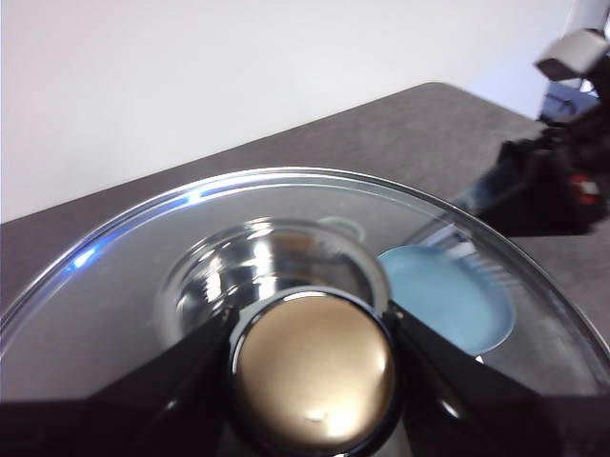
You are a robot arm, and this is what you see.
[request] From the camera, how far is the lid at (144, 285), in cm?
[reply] around 17.6 cm
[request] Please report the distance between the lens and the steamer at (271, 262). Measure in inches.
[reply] around 7.4 in
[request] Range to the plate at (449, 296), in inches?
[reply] around 23.2 in
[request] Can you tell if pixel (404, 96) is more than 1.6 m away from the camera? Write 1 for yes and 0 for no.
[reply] 0
